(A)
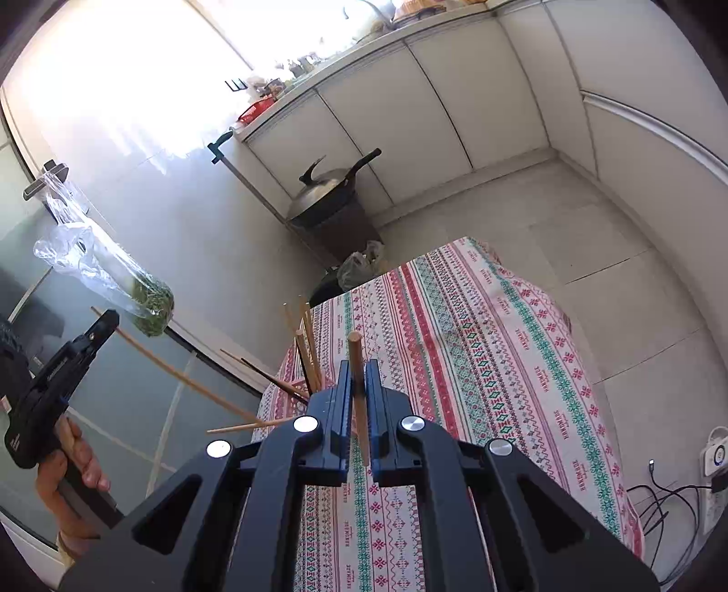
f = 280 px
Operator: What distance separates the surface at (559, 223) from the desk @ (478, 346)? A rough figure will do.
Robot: 70 cm
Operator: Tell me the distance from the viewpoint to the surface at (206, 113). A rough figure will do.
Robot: Roughly 86 cm from the viewpoint.
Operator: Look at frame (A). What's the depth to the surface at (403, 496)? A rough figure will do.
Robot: Roughly 30 cm from the viewpoint.
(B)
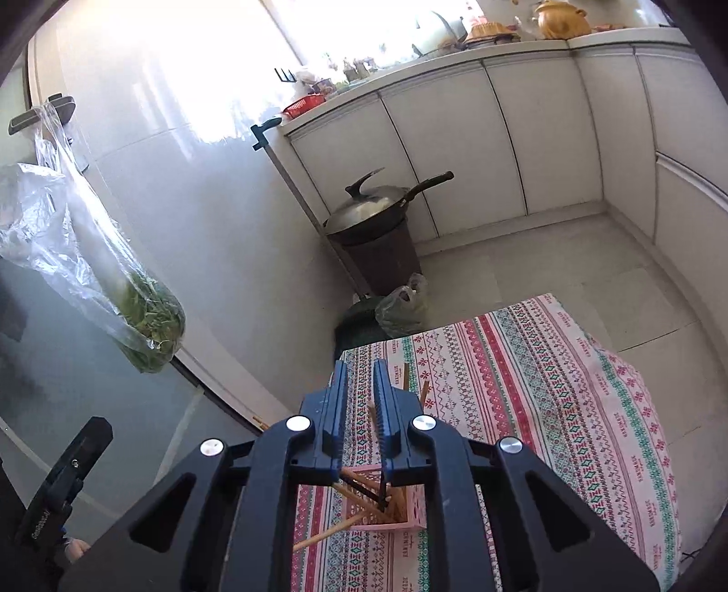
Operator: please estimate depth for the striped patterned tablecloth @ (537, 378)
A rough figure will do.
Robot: I'd say 34 cm.
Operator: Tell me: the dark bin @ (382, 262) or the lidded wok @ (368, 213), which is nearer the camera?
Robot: The lidded wok, it seems.
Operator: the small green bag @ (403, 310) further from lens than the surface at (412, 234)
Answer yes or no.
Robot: no
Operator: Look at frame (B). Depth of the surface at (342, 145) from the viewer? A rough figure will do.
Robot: Depth: 96 cm.
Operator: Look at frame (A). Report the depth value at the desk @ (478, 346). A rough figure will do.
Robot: Depth: 40 cm.
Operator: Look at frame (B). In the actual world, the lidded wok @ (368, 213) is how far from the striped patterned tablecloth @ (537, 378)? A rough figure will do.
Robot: Looks like 66 cm.
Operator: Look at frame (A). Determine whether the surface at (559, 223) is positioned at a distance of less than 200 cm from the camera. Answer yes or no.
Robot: yes
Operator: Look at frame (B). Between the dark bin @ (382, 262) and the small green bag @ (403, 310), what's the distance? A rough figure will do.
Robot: Somewhere around 21 cm.
